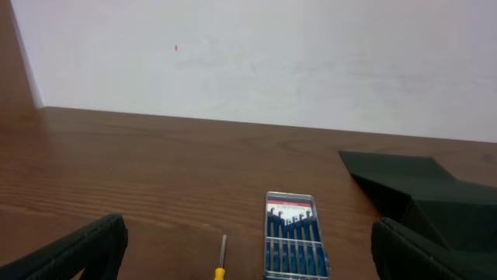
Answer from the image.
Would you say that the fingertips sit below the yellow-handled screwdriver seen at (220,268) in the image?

no

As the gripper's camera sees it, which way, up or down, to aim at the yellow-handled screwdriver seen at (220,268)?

down

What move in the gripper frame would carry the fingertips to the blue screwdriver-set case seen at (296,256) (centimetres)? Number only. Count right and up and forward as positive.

[5.2, -16.8, 12.5]

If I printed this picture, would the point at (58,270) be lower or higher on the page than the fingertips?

lower

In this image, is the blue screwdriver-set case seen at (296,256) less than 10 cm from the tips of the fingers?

no

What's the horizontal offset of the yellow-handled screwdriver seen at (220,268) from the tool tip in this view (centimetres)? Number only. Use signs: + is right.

-3.1

